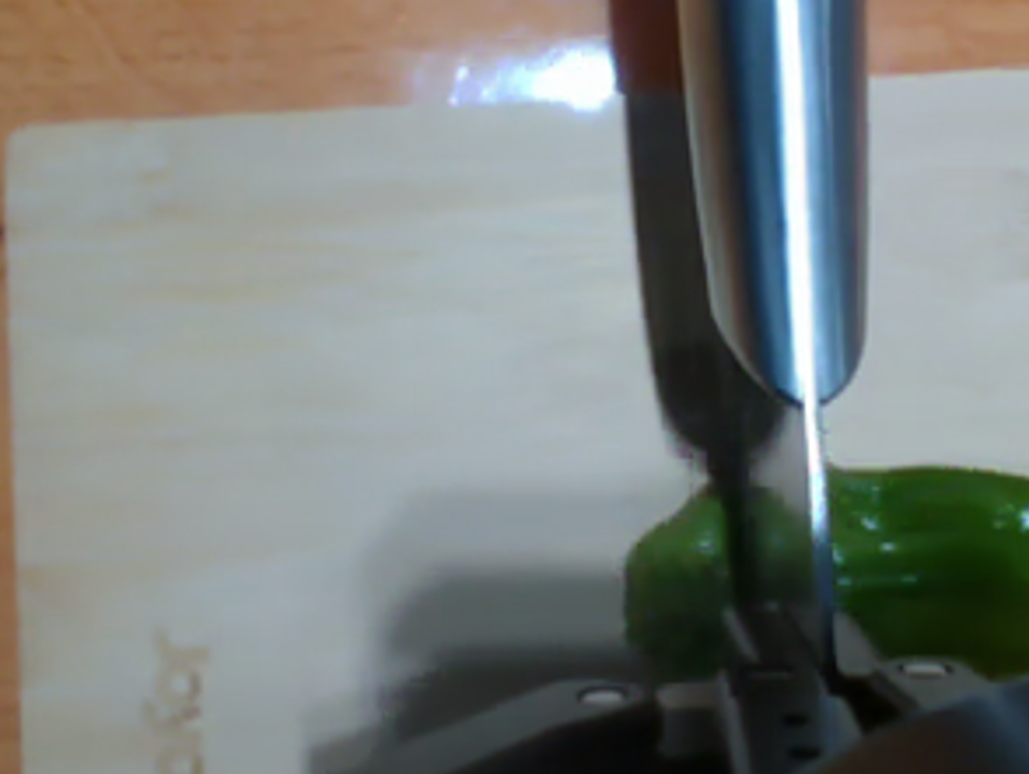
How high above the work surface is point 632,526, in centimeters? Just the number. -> 1.7
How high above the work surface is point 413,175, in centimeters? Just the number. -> 1.5
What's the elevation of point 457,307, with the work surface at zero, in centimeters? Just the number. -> 1.6
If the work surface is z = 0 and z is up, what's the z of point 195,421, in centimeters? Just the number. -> 1.6
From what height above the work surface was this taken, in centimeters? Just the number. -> 28.3
